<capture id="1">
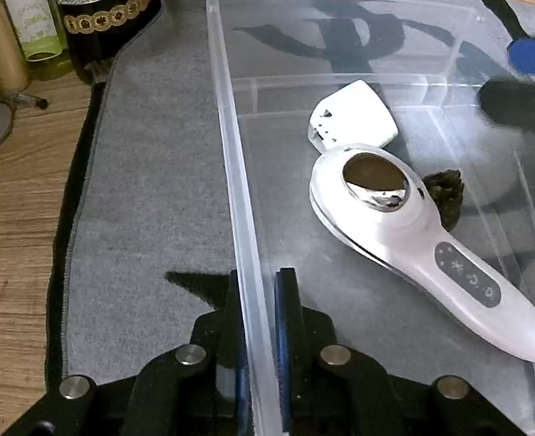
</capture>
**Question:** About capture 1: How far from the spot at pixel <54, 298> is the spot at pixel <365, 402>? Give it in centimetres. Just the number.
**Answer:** 16.3

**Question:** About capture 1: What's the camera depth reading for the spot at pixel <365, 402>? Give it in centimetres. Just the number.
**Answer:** 6.6

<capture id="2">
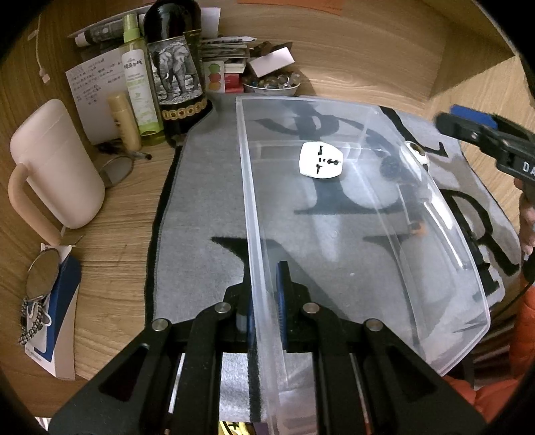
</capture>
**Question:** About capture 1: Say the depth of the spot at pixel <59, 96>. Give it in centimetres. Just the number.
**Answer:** 24.6

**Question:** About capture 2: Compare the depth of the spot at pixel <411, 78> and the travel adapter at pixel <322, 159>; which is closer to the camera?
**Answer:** travel adapter at pixel <322, 159>

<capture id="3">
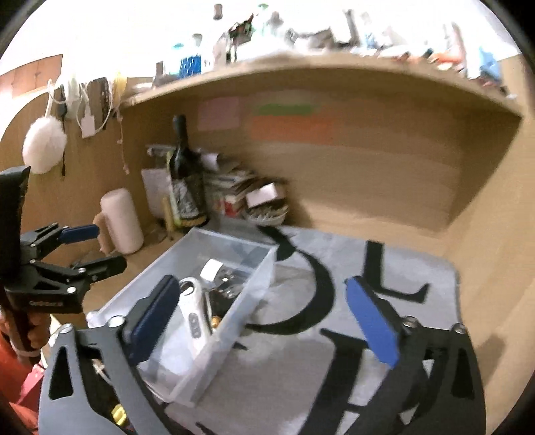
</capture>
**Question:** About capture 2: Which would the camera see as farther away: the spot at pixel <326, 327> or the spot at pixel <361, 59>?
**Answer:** spot at pixel <361, 59>

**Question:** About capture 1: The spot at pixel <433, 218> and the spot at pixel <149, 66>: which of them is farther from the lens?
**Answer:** spot at pixel <149, 66>

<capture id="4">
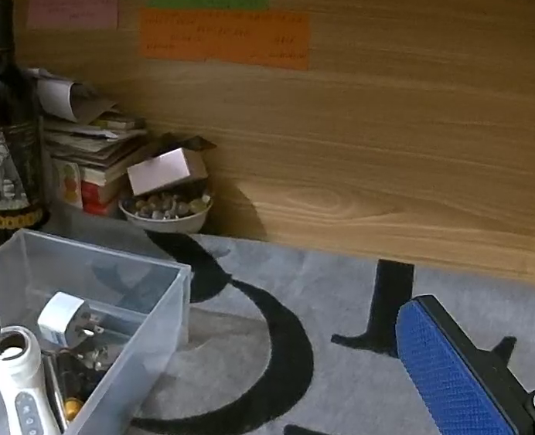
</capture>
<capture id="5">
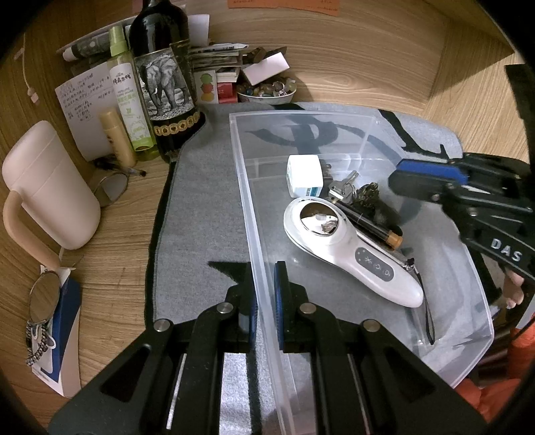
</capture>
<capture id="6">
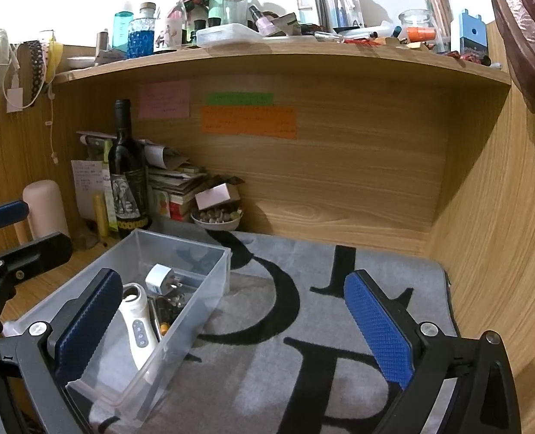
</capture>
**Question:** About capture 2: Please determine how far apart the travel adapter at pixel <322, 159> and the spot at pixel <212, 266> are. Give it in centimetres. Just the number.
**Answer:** 14.2

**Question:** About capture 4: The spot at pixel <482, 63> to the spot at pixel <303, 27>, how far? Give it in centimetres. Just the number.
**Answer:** 20.4

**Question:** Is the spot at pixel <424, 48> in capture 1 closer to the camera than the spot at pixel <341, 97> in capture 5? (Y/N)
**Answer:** Y

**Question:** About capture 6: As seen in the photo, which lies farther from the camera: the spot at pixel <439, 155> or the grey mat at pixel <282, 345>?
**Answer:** spot at pixel <439, 155>

